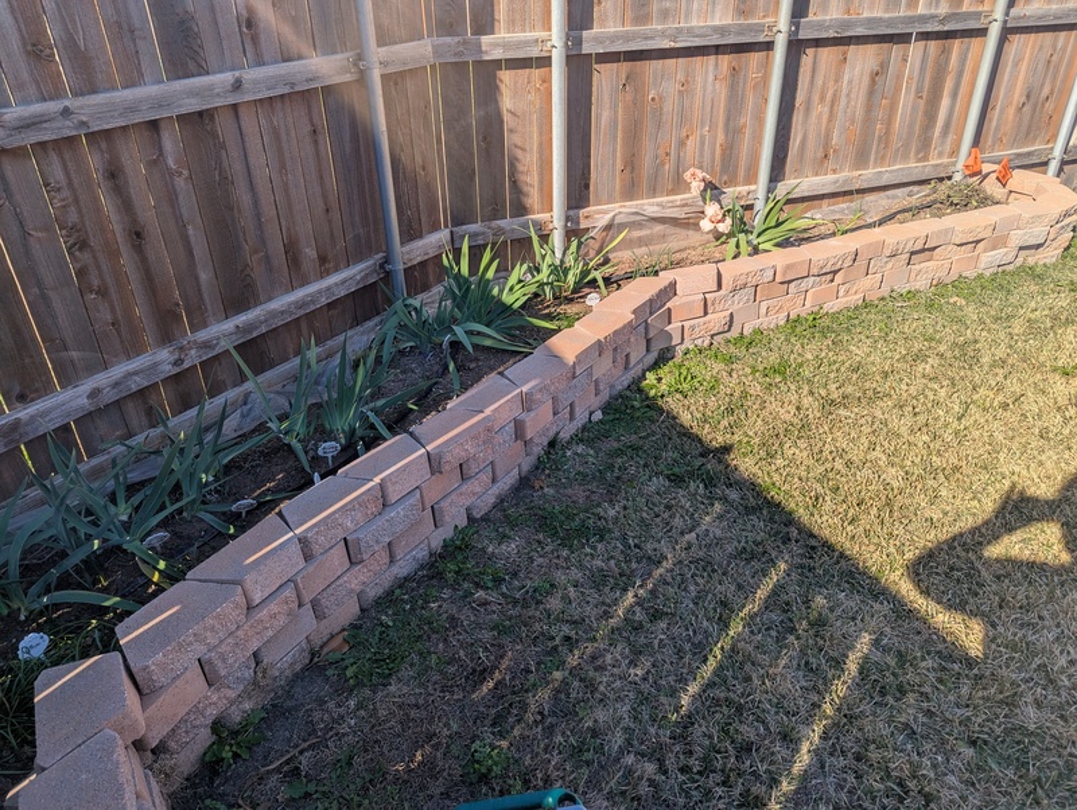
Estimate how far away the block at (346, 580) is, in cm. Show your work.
Opposite edges: (315, 615), (388, 553)
Actual size ≈ 28.7 cm
Apparent size = √((388 − 315)² + (615 − 553)²) = 96 px
Focal length ≈ 750 px
Depth = focal length × actual size ÷ apparent size = 750 × 28.7 ÷ 96 = 224.2 cm
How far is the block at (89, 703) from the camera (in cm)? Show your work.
Opposite edges: (34, 729), (140, 697)
Actual size ≈ 23.4 cm
Apparent size = √((140 − 34)² + (729 − 697)²) = 111 px
Depth = focal length × actual size ÷ apparent size = 750 × 23.4 ÷ 111 = 158.1 cm
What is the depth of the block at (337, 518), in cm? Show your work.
Opposite edges: (294, 534), (375, 482)
Actual size ≈ 28.6 cm
Apparent size = √((375 − 294)² + (534 − 482)²) = 96 px
Depth = focal length × actual size ÷ apparent size = 750 × 28.6 ÷ 96 = 223.4 cm
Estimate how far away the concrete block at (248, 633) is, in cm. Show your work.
Opposite edges: (204, 672), (296, 593)
Actual size ≈ 31.5 cm
Apparent size = √((296 − 204)² + (672 − 593)²) = 121 px
Depth = focal length × actual size ÷ apparent size = 750 × 31.5 ÷ 121 = 195.2 cm
